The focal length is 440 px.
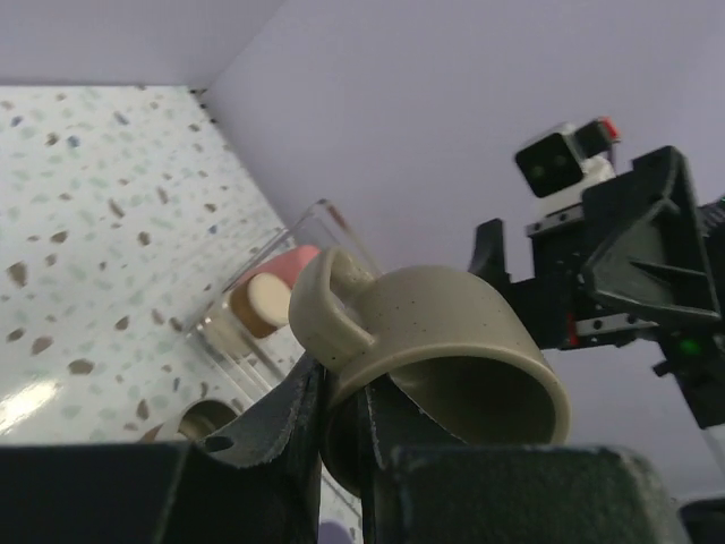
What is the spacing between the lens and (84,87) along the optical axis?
55.6 centimetres

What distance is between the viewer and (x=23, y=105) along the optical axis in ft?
1.575

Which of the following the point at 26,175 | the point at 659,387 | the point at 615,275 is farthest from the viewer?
the point at 659,387

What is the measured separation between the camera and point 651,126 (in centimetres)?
57.1

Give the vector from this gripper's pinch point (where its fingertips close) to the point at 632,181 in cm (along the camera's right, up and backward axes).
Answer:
(15.8, 7.8, -10.0)

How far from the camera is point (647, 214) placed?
0.218 m

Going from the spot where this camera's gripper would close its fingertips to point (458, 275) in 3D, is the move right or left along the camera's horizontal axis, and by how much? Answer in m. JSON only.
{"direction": "right", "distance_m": 0.034}

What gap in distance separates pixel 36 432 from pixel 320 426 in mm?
378

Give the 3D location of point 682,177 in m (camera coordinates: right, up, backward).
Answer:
(0.172, 0.054, -0.240)

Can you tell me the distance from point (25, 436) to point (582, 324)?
43.1 cm

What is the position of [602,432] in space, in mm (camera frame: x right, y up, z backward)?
(396, -267, -746)

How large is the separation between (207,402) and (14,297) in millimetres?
196

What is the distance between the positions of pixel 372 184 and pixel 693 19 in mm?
464

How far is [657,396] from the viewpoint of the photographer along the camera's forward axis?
69.4cm

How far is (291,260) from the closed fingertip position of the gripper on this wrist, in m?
0.393

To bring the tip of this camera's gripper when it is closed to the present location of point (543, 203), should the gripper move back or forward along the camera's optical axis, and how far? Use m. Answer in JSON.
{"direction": "forward", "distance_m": 0.183}

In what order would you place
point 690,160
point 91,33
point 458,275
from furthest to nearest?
point 690,160, point 91,33, point 458,275

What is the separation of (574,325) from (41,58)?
23.51 inches

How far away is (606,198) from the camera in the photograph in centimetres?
27.5

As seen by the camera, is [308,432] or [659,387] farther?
[659,387]

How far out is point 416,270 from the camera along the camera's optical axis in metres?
0.130

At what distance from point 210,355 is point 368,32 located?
515 millimetres

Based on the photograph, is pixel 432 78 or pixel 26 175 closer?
pixel 26 175

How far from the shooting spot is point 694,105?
0.546m

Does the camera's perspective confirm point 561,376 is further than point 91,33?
Yes

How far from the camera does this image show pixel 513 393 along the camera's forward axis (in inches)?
5.07

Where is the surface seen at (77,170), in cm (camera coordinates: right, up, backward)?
(-33.2, 11.9, -49.6)
